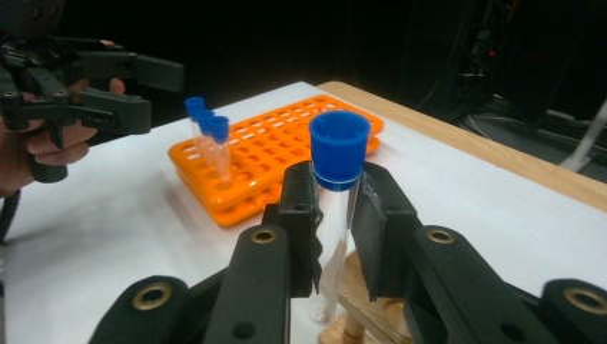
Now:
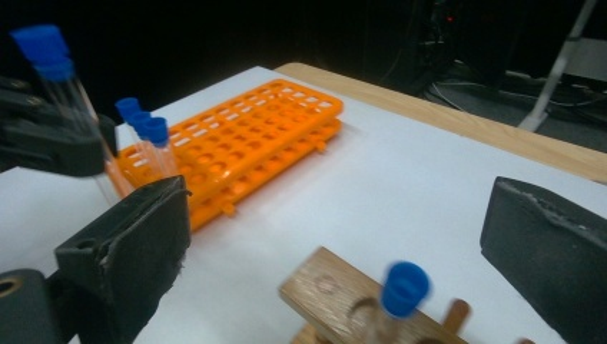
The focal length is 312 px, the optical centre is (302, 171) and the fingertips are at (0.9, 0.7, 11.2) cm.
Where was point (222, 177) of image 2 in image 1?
[265, 178]
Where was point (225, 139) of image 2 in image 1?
[270, 145]
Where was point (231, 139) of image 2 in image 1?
[275, 145]
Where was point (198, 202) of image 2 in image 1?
[241, 199]
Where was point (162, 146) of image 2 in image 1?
[221, 143]
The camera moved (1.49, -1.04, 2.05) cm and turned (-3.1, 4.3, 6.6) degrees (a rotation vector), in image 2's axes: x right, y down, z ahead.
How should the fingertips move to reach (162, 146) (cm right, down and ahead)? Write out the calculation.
Match in image 1: (221, 143)
Lens distortion: small
With the camera's turn undone = (221, 143) rotated by (3.1, -4.3, -6.6) degrees = (191, 136)
Shift in x = 191 - 162 = 29 px
Pixels from centre = 191 - 302 = -111 px
Depth = (focal length * move right - pixels from centre * move ahead) / shift = (312 * 1.49 - (-111) * 2.05) / 29 = (464.88 - (-227.55)) / 29 = 692.43 / 29 = 23.9 cm
Right of the camera = (x - centre x) * depth / focal length = (162 - 302) * 23.9 / 312 = -10.7 cm
Down from the camera = (y - centre y) * depth / focal length = (146 - 171) * 23.9 / 312 = -1.9 cm
Offset = (right, down, depth) - fingertips = (-10.7, -1.9, 23.9) - (0.9, 0.7, 11.2) = (-11.6, -2.6, 12.7) cm
Would the fingertips close on that exact spot? no
